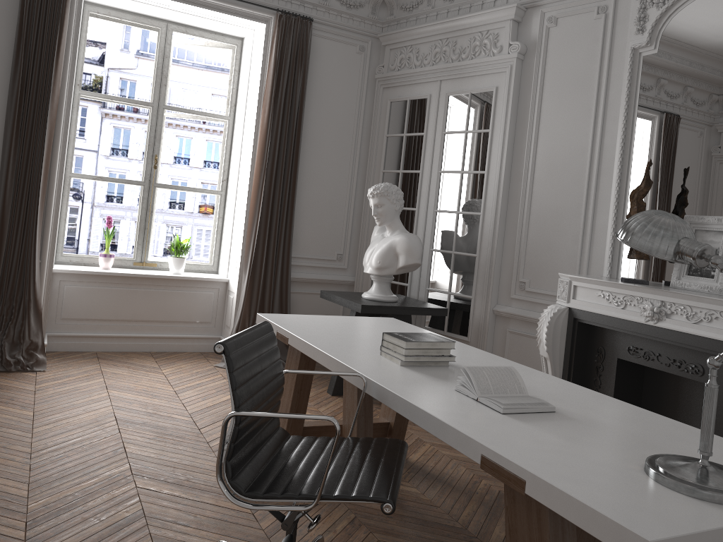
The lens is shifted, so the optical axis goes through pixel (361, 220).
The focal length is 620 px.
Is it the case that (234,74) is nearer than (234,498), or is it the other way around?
(234,498)

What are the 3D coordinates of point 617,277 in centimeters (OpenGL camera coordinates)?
(167, -37, -407)

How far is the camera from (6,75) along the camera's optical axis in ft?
15.3

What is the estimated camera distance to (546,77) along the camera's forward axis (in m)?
4.69

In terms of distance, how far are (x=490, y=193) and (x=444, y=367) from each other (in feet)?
8.18

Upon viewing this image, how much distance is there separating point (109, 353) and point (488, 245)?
330 cm

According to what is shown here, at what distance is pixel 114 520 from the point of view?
101 inches

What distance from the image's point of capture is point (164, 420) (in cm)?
380

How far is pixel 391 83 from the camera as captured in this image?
581 centimetres

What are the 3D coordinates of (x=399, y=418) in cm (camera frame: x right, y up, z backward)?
(21, -112, -351)

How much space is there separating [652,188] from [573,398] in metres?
2.06

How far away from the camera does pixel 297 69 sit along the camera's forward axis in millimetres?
5573

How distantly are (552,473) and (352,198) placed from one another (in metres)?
4.55

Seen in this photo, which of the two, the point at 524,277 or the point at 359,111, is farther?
the point at 359,111

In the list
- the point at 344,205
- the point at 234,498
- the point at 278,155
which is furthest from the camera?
the point at 344,205

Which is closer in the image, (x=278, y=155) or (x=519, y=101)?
(x=519, y=101)

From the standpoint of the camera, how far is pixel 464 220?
507cm

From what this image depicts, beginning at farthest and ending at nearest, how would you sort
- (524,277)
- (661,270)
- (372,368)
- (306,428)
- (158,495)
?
(524,277) → (661,270) → (306,428) → (158,495) → (372,368)

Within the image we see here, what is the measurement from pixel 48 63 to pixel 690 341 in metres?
4.68

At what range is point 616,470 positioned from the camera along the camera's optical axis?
1615mm

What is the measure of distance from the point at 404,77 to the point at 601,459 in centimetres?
447

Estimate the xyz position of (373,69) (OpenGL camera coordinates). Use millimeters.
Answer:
(120, 1461, -6044)

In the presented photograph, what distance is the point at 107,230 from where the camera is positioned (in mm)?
5449
